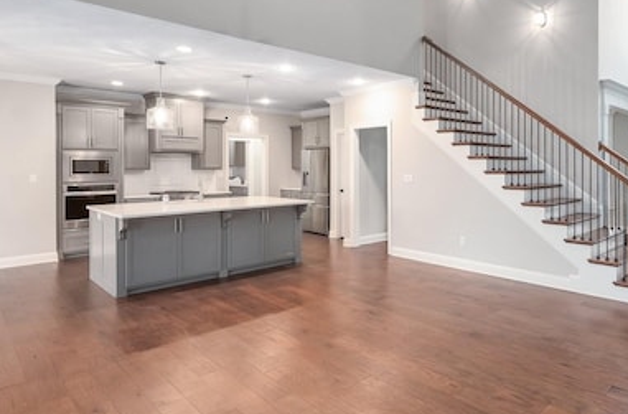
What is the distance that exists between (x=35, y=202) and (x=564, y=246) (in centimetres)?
713

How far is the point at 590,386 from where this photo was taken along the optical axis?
2537mm

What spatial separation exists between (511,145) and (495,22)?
1.90 meters

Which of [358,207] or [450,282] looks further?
[358,207]

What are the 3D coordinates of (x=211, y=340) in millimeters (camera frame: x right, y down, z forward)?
(-770, 1040, 3708)

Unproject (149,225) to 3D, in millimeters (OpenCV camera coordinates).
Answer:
(-1749, 162, 5091)

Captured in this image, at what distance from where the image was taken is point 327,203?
28.4 ft

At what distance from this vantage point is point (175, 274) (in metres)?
5.29

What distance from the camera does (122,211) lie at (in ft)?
16.9

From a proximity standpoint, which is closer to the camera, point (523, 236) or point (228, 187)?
point (523, 236)

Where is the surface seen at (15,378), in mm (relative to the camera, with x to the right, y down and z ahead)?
(-1901, 1091, 3283)

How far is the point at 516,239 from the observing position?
489cm

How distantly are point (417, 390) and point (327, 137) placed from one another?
20.4 ft

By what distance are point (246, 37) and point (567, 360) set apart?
159 inches

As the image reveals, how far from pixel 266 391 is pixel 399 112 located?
4.61m

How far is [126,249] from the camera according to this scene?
4.96 meters

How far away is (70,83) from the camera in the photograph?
7.02m

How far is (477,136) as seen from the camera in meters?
5.92

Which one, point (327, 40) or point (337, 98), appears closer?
point (327, 40)

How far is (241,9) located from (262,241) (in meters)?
2.91

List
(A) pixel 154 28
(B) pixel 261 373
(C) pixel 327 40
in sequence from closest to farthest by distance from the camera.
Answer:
(B) pixel 261 373
(A) pixel 154 28
(C) pixel 327 40

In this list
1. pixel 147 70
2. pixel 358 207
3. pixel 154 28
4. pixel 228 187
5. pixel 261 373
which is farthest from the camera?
pixel 228 187

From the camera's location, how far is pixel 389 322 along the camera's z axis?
3825 millimetres
